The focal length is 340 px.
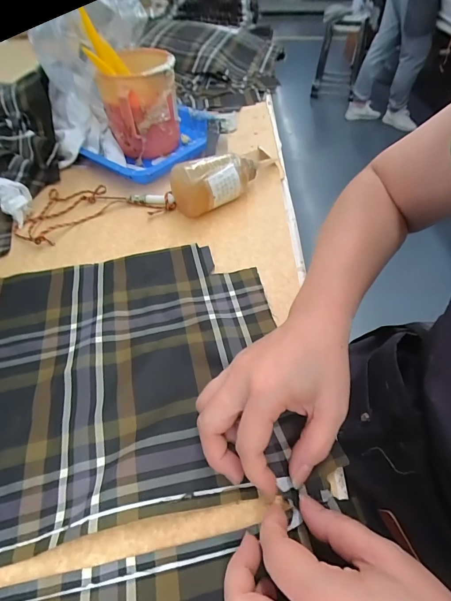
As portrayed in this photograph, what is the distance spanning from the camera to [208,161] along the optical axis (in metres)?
0.42

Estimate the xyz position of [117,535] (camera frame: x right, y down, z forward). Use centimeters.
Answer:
(-7.2, 15.7, 22.6)

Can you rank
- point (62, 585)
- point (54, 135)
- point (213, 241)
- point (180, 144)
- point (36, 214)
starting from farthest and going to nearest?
point (180, 144)
point (54, 135)
point (36, 214)
point (213, 241)
point (62, 585)

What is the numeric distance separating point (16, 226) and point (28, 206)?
33 millimetres

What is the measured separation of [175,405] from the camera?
0.907 feet

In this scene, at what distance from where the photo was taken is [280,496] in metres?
0.23

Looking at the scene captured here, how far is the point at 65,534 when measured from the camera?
21.9cm

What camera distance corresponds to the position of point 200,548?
215 mm

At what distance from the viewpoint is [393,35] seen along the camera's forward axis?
206.4cm

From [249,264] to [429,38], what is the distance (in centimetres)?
236.3

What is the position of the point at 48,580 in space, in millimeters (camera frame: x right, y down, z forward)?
(-109, 174, 210)

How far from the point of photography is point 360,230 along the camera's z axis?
0.30 meters

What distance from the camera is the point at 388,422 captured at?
0.30m

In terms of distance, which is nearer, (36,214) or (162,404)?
(162,404)

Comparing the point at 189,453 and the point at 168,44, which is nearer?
the point at 189,453

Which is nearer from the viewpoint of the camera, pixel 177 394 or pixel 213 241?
pixel 177 394

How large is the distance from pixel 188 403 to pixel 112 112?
17.98 inches

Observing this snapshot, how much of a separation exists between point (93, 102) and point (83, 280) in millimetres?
350

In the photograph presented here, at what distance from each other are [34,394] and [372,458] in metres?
0.31

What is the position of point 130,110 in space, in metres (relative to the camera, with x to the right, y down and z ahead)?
(-0.134, -0.266, 0.474)

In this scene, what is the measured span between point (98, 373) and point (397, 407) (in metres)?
0.27

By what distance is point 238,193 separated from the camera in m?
0.45

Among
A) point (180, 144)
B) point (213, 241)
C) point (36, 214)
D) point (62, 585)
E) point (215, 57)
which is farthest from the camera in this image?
point (215, 57)
